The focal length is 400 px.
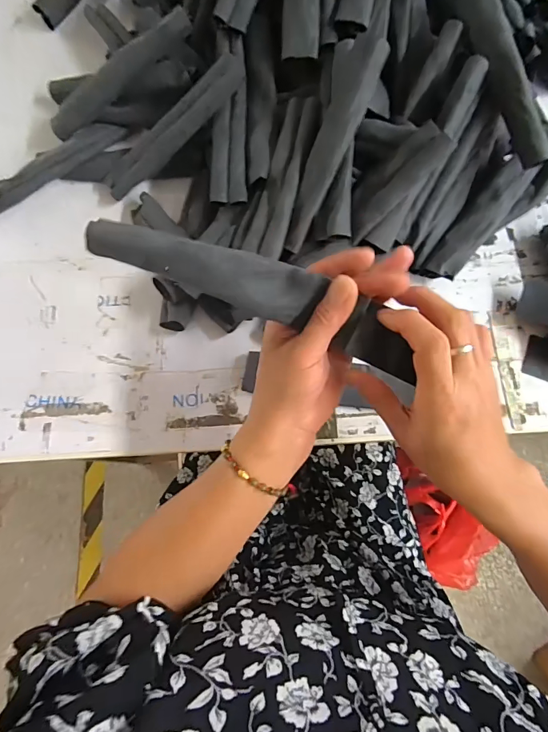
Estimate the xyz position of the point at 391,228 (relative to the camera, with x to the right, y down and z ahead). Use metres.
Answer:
(0.114, -0.133, 0.380)

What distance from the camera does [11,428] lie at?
0.386m

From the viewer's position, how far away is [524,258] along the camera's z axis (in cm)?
44.0

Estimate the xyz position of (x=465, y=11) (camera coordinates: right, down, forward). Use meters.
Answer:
(0.177, -0.327, 0.359)

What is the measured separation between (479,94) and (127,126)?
1.240 feet

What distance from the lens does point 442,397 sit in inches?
9.43

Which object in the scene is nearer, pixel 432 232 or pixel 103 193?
pixel 432 232

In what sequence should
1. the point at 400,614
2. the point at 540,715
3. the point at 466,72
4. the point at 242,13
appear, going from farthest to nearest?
the point at 242,13, the point at 466,72, the point at 400,614, the point at 540,715

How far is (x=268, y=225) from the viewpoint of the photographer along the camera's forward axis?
0.377 metres

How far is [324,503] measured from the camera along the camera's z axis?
0.533m

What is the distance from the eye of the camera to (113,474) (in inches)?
44.14

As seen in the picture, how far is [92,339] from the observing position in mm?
412

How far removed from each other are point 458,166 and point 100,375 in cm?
41.2

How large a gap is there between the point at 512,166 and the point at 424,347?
0.954ft

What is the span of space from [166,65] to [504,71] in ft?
1.086

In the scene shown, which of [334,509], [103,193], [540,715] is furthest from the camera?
[334,509]

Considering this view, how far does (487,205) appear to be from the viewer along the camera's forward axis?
40.2 centimetres

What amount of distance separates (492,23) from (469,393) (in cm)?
34.9

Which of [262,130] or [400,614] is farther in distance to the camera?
[262,130]

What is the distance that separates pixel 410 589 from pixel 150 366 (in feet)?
1.258

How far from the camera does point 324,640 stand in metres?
0.268

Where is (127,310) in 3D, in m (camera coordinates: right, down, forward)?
(-0.155, -0.059, 0.422)
